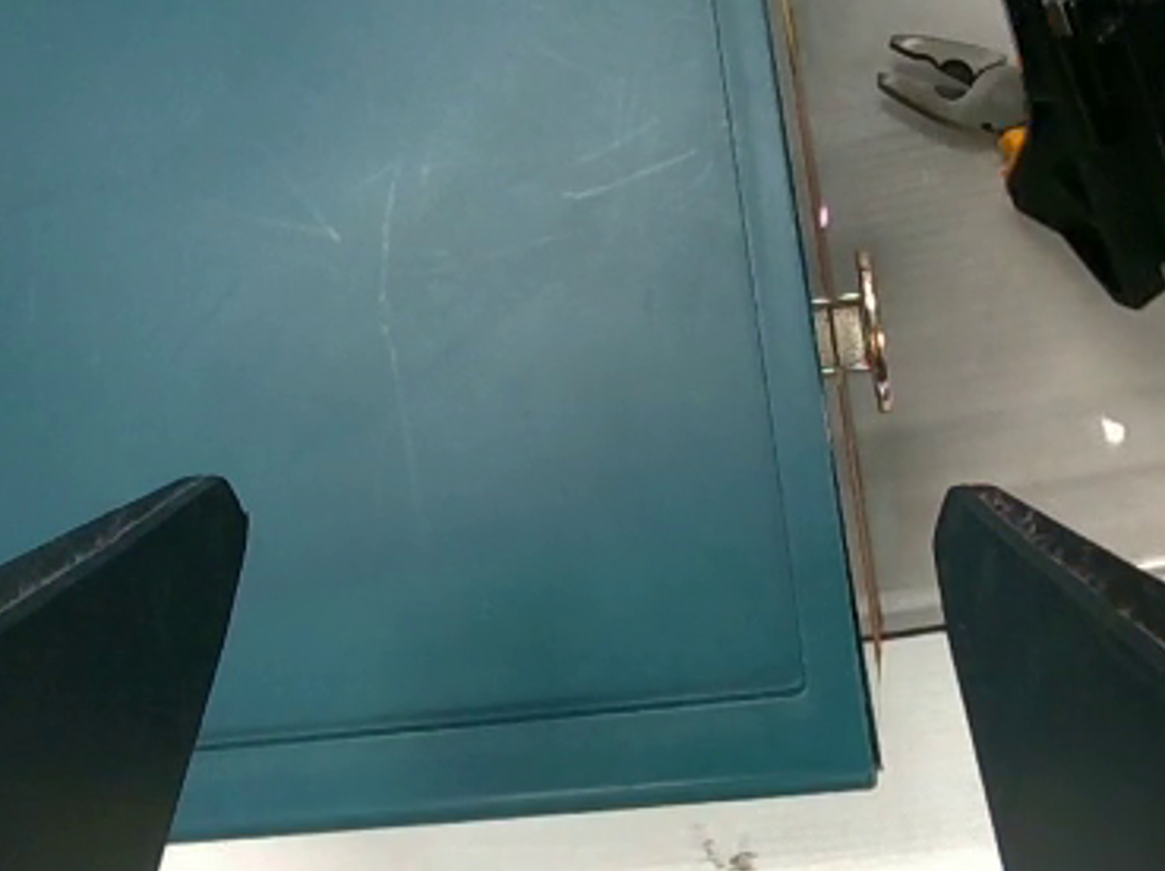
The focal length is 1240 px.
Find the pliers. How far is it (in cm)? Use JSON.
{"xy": [970, 93], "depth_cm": 40.7}
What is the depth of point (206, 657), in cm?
14.1
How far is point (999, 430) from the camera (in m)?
0.403
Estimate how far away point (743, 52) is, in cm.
19.4
